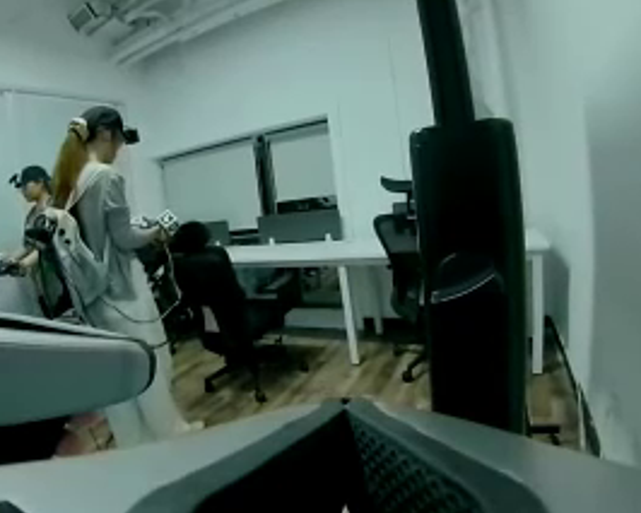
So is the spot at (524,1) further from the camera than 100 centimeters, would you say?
yes
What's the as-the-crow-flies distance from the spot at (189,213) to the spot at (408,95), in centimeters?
Looks like 257.5 centimeters.
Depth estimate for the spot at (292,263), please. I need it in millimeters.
Around 2404 millimeters.
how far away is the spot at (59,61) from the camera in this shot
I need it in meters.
2.840 meters, roughly.
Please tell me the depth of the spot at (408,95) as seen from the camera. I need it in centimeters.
Roughly 254.4 centimeters from the viewpoint.
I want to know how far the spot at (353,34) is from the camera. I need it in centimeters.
It's roughly 264.4 centimeters from the lens.
